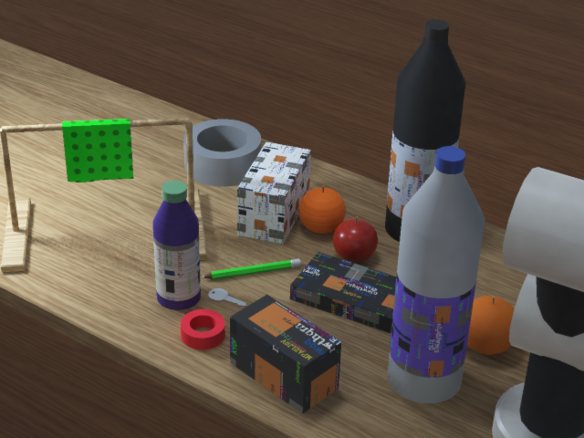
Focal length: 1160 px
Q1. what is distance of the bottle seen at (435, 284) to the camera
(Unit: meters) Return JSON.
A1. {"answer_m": 1.24}

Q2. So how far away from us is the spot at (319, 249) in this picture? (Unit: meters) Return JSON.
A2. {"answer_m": 1.58}

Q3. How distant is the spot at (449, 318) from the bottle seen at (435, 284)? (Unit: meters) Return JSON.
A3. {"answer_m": 0.05}

